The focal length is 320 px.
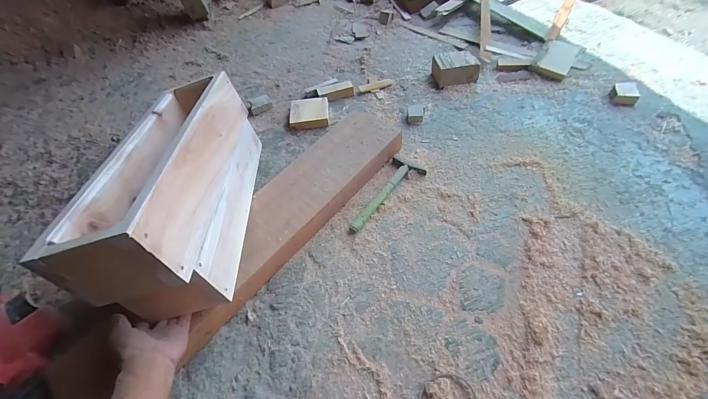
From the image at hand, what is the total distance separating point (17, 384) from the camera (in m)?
0.537

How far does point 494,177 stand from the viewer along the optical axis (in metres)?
0.756

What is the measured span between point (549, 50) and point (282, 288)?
0.978 meters

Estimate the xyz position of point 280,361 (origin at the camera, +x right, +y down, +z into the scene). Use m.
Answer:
(-0.130, 0.288, 0.573)

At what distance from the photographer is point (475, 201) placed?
0.722 meters

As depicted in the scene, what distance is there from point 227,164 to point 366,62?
2.260ft

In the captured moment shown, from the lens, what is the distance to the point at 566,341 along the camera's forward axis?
53.9 centimetres

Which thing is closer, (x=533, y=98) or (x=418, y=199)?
(x=418, y=199)

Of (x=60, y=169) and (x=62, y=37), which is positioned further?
(x=62, y=37)

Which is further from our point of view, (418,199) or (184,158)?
(418,199)

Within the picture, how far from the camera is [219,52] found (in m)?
1.245

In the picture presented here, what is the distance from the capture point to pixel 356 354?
22.25 inches

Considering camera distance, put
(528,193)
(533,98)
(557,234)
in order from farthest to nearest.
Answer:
(533,98) → (528,193) → (557,234)

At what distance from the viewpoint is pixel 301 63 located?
115.3 cm

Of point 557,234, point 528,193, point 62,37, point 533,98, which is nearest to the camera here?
point 557,234

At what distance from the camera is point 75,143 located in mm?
1001

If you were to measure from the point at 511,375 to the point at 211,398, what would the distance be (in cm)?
50.1

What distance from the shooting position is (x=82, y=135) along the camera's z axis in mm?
1018

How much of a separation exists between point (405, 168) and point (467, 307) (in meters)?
0.346

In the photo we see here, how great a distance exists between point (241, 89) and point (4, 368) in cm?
87.9

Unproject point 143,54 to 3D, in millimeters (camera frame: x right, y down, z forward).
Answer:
(-841, -579, 1285)

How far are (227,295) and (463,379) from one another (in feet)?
1.339

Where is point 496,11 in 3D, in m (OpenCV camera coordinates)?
(0.515, -0.679, 1.163)
